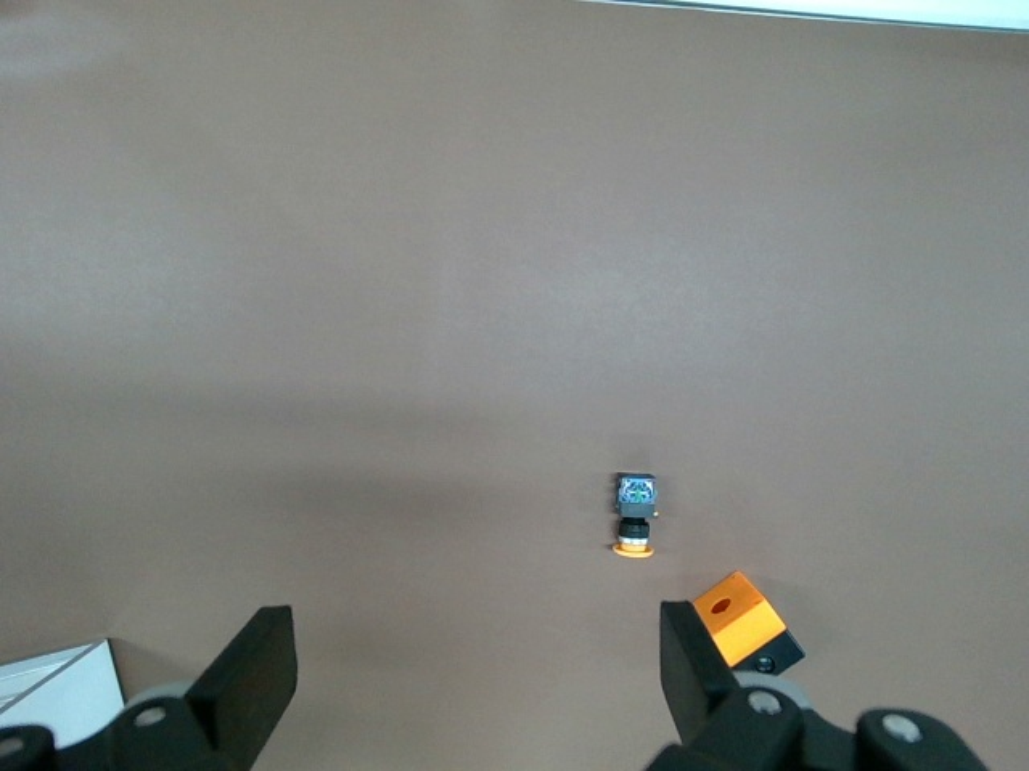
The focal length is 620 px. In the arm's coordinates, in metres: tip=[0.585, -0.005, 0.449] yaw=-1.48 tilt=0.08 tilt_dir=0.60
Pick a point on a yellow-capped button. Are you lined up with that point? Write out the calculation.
Yellow-capped button: pixel (639, 514)
Spot straight below the gripper: (520, 427)
Gap right in the picture ≈ 0.111 m
Gap up in the picture ≈ -0.082 m
Picture right, in the arm's axes = (cos(yaw), sin(yaw)) = (cos(-1.48), sin(-1.48)) = (0.091, -0.996)
Picture up, in the arm's axes = (-sin(yaw), cos(yaw)) = (0.996, 0.091)
Move = gap right · picture right + gap up · picture up = 0.111 · (0.091, -0.996) + (-0.082) · (0.996, 0.091) = (-0.072, -0.118) m
Target = tip + move = (0.585, -0.005) + (-0.072, -0.118) = (0.513, -0.123) m
Length of the move = √((-0.072)² + (-0.118)²) = 0.138 m
Lined up (within 0.02 m)? 0.138 ≥ 0.02, so no
